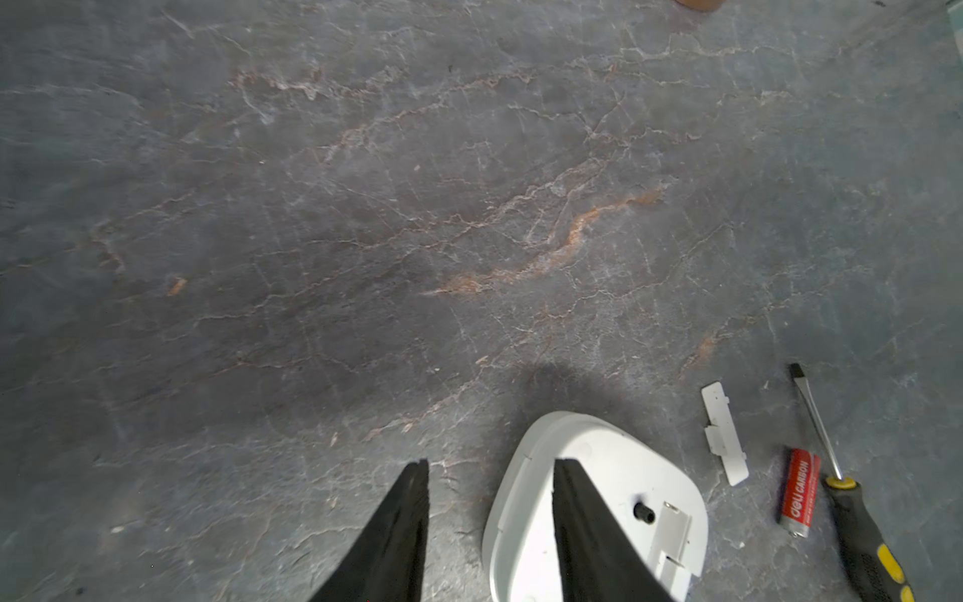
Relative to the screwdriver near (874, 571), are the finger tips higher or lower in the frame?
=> higher
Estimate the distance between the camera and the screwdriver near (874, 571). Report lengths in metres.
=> 0.210 m
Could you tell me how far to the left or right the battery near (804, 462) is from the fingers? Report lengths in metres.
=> 0.207 m to the right
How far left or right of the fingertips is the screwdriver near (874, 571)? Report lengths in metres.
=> 0.244 m to the right
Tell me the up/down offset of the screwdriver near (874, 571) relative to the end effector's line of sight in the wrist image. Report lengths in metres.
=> 0.153 m down
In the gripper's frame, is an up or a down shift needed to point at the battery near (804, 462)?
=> down
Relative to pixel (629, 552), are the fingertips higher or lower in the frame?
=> higher
